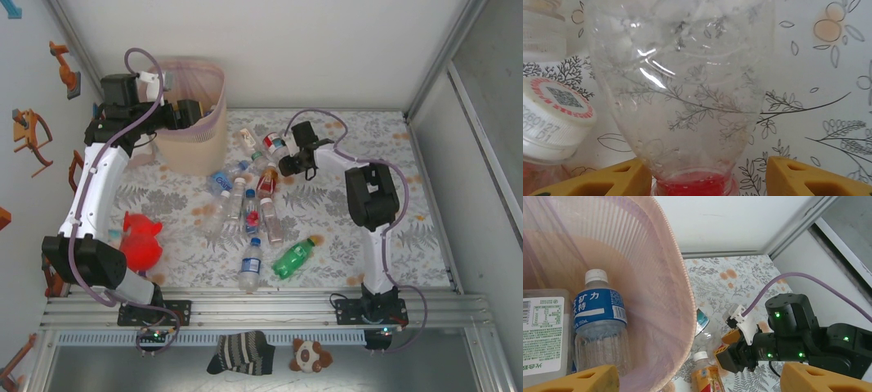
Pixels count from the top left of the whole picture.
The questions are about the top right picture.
In gripper coordinates, the vertical delta from the gripper's pointing axis to the white-capped bottle at (554,115) is 3 cm up.
The white-capped bottle at (554,115) lies to the gripper's left.
